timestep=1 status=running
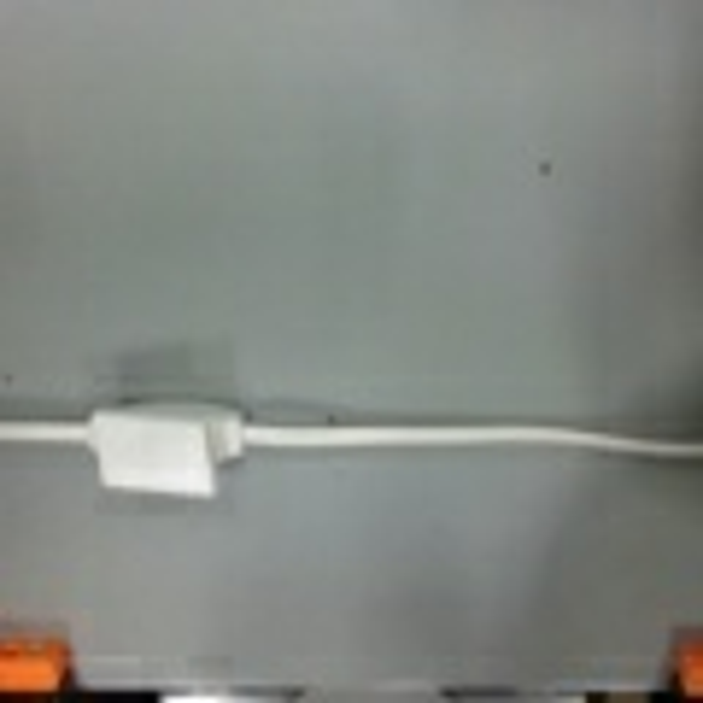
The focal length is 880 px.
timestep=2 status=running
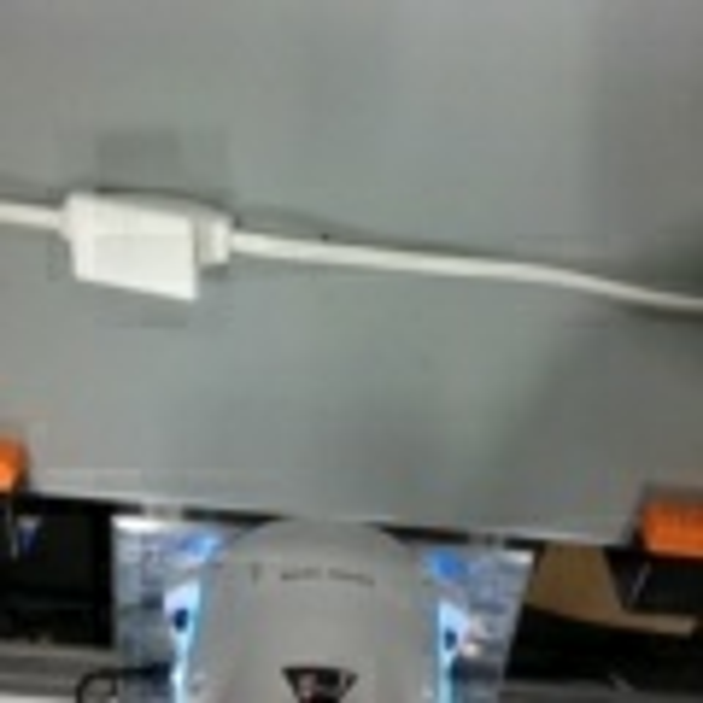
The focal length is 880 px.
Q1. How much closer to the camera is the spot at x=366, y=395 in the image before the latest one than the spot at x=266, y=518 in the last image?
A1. 19.4 cm

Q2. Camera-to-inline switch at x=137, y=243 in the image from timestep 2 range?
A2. 29.8 cm

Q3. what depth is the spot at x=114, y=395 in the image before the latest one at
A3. 34.0 cm

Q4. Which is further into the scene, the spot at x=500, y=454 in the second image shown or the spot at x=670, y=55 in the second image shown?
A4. the spot at x=500, y=454 in the second image shown

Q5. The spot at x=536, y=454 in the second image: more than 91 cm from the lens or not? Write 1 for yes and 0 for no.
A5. 0

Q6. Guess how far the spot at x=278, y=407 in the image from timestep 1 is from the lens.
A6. 34.2 cm

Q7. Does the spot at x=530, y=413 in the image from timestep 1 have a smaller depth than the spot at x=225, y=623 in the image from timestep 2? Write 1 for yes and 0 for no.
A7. 1

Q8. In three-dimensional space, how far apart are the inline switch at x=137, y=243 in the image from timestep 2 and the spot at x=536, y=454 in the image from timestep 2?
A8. 18.1 cm

